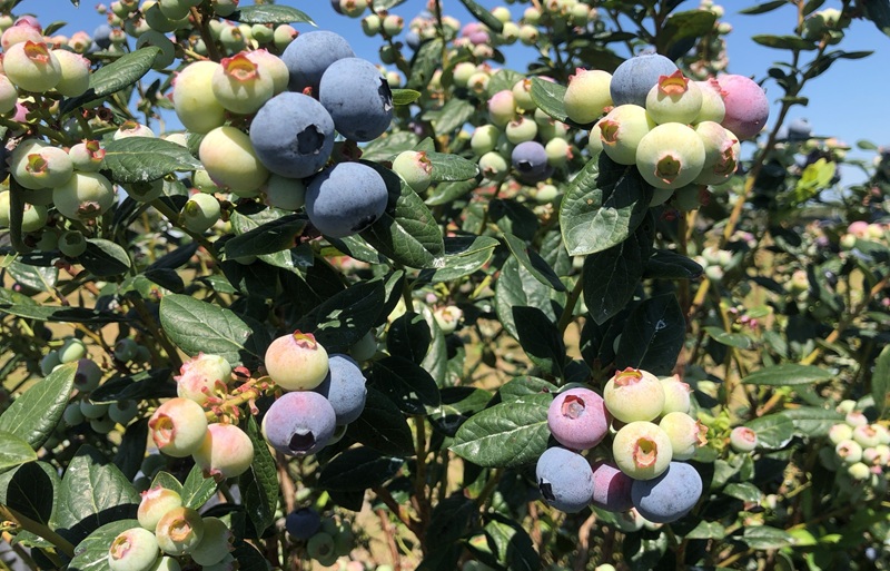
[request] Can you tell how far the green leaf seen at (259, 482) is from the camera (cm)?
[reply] Depth: 18.7 cm.
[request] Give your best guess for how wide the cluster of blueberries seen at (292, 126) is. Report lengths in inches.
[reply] 1.9 in
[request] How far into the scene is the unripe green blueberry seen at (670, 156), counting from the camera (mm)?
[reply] The depth is 170 mm.
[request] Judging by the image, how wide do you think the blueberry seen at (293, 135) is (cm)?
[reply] That'd be about 1.7 cm.
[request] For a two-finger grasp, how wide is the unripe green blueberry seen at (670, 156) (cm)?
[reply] About 1.4 cm.
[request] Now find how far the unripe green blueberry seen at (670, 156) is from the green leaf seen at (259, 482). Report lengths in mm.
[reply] Best guess: 116 mm.
